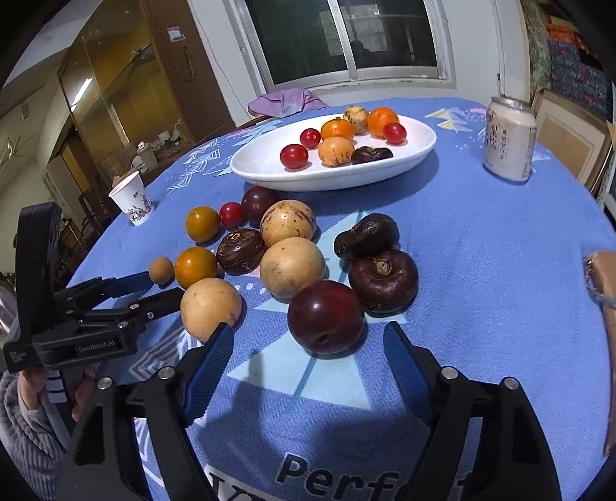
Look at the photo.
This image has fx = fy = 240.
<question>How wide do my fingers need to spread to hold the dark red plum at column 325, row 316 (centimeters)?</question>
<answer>approx. 3.8 cm</answer>
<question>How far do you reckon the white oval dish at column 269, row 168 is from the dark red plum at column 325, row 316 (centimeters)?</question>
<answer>approx. 24.6 cm</answer>
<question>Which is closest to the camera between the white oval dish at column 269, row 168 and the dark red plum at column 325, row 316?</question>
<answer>the dark red plum</answer>
